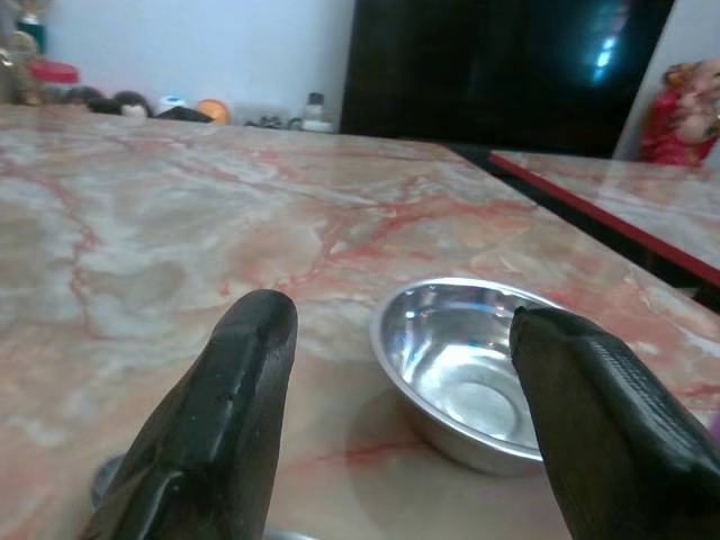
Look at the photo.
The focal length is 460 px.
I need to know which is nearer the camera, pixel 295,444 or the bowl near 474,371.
Pixel 295,444 is nearer.
